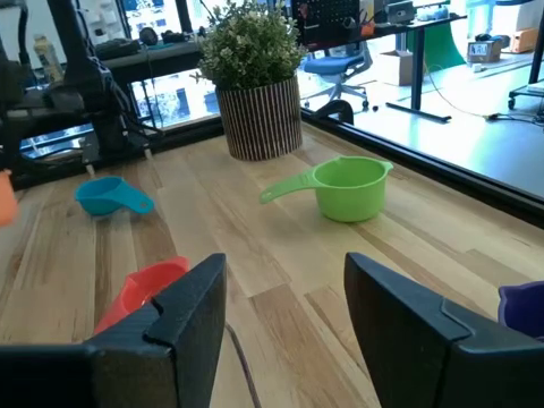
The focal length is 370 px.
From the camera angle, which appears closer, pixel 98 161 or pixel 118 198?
pixel 118 198

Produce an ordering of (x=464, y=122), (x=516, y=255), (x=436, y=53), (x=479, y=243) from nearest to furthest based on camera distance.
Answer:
1. (x=516, y=255)
2. (x=479, y=243)
3. (x=464, y=122)
4. (x=436, y=53)

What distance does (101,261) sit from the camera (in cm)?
40.3

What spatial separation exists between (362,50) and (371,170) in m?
3.579

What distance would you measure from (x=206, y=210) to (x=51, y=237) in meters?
0.208

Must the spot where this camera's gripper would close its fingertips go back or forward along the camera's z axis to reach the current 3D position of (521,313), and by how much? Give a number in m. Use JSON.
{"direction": "forward", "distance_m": 0.122}

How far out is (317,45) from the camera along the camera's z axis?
7.444 feet

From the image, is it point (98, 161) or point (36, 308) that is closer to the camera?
point (36, 308)

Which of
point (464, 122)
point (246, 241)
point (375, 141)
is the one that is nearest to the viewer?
point (246, 241)

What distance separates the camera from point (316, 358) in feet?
0.855

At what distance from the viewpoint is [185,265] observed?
31.9cm

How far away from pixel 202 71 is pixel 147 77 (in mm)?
579

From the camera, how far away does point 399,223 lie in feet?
1.286

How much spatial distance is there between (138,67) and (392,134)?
2547mm

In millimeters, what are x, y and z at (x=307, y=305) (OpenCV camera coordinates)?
(30, 84, 306)

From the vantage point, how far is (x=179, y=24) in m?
1.448

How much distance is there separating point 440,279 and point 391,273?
0.254 meters

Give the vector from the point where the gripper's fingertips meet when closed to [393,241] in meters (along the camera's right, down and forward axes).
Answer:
(0.114, 0.018, 0.257)

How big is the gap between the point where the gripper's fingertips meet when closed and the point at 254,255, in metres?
0.269

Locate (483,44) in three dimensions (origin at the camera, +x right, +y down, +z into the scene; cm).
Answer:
(210.0, -158.5, 372.0)

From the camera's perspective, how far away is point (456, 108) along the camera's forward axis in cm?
341.1

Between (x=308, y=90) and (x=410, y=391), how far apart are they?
3746 millimetres

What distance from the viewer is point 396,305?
0.077 metres

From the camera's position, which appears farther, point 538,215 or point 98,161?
point 98,161

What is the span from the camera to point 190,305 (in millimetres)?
69

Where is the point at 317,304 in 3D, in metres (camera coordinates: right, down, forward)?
(0.038, 0.083, 0.306)

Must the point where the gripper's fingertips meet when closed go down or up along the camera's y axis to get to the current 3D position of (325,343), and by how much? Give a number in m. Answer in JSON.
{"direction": "down", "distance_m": 0.084}
